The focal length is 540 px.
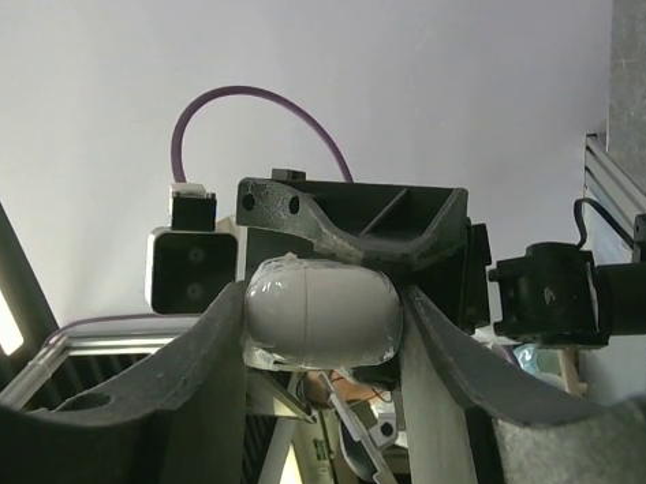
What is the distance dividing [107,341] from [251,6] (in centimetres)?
63.9

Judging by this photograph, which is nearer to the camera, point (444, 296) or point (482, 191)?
point (444, 296)

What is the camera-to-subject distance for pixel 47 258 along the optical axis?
3.081ft

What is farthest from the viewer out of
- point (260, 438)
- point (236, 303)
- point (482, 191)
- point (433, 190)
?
point (260, 438)

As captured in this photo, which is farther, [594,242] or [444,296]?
[594,242]

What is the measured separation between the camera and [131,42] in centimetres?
73.1

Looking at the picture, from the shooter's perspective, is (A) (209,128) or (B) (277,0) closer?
(B) (277,0)

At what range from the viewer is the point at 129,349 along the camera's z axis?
96.6 centimetres

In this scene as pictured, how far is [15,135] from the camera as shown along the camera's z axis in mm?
830

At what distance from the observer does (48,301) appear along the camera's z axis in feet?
3.24

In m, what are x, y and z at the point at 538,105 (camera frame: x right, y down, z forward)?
(0.285, -0.181, 0.689)

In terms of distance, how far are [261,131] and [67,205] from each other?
361 mm

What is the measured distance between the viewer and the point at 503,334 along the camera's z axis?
45.3cm

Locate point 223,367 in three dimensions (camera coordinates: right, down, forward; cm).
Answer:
(-1.9, 2.4, 10.4)

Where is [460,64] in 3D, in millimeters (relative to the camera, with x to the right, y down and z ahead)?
(180, -232, 682)

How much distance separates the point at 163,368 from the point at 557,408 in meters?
0.06

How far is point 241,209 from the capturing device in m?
0.24

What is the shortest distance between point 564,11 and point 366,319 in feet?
2.14

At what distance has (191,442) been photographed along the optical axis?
0.08 metres

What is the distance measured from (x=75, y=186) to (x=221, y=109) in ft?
0.94

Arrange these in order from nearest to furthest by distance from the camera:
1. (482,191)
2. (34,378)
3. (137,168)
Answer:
(482,191) < (137,168) < (34,378)

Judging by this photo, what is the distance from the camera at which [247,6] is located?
2.251 ft

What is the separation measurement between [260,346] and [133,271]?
855 millimetres
